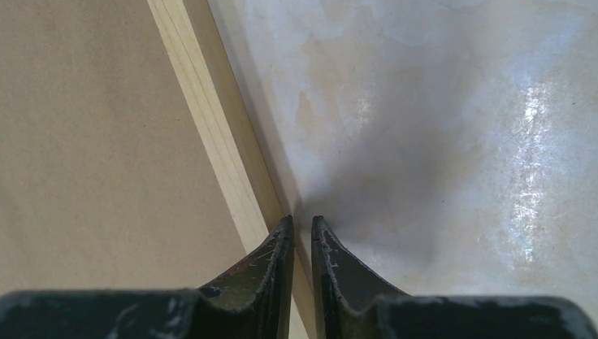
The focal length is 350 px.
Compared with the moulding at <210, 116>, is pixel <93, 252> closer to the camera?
No.
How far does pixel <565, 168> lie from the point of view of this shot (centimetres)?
Its depth is about 10.8 cm.
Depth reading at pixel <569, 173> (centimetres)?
I'd say 10.8 cm.
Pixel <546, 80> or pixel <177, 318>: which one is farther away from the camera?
That would be pixel <546, 80>.
